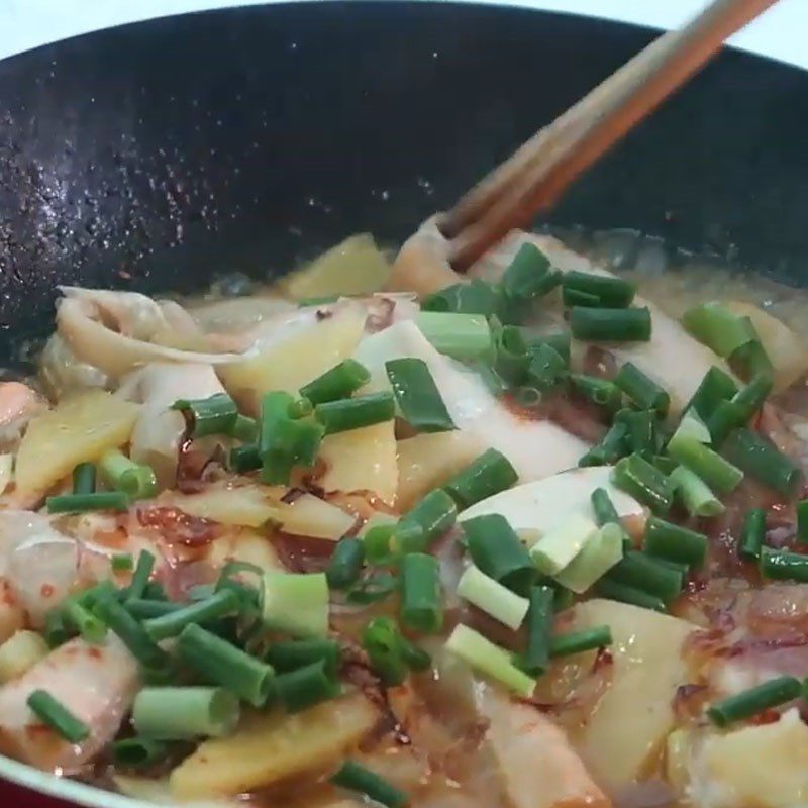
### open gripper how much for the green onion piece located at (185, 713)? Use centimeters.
1.0 cm

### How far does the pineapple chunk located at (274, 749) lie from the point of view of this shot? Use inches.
15.2 in

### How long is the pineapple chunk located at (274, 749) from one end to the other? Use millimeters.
43 mm

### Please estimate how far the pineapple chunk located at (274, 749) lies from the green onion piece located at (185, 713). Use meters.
0.019 m

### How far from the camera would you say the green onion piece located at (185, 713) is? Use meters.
0.381 m

